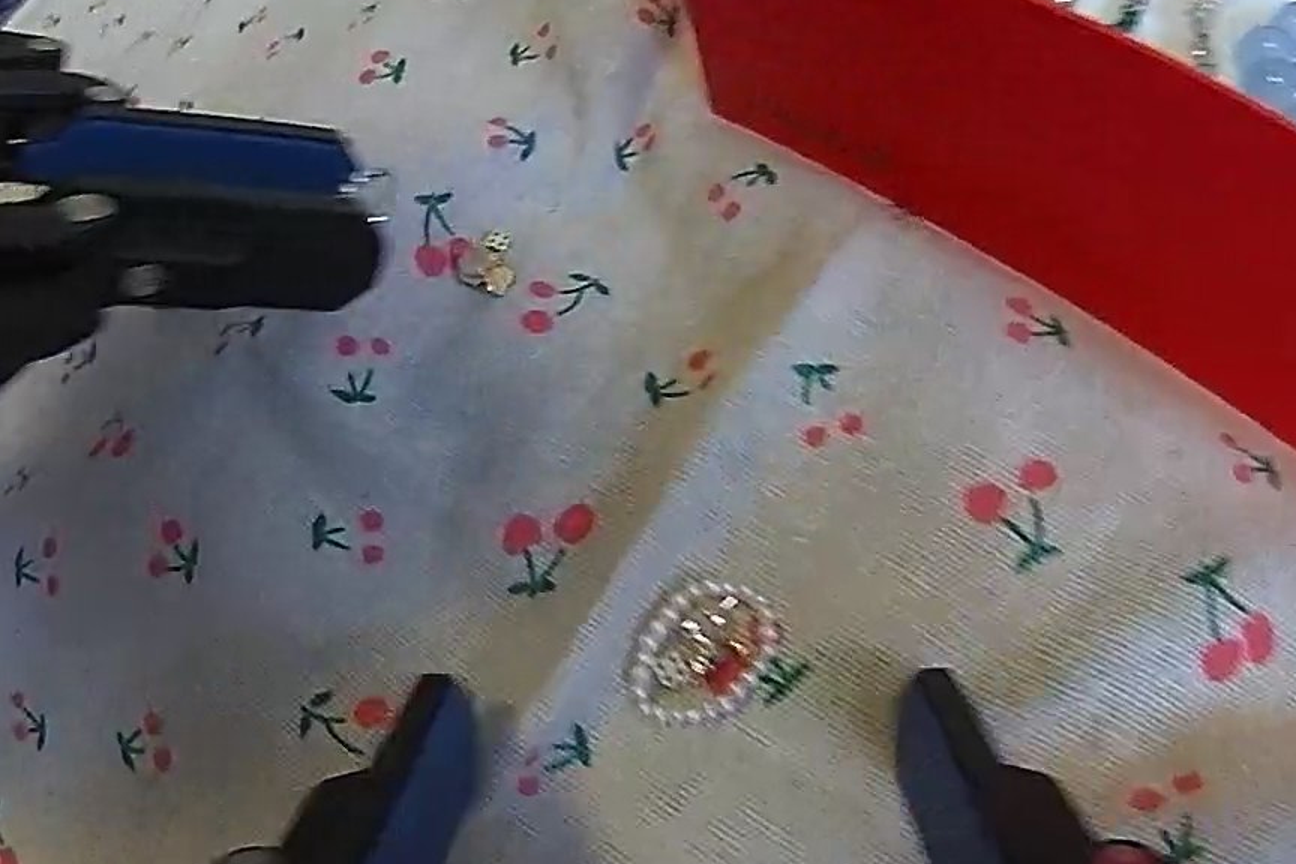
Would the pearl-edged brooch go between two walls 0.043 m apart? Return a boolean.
true
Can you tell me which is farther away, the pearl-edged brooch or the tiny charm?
the tiny charm
